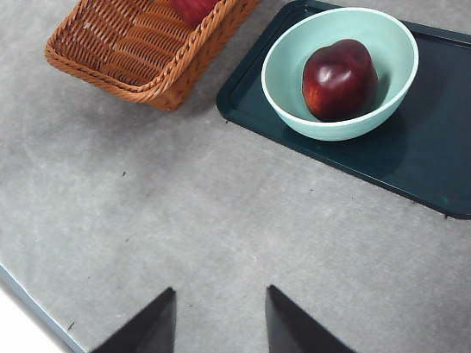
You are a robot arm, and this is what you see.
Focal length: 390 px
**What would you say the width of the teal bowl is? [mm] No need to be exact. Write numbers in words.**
one hundred twenty-one millimetres

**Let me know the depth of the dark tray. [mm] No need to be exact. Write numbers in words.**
three hundred five millimetres

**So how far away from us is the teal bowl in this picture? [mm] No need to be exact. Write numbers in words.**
three hundred forty-four millimetres

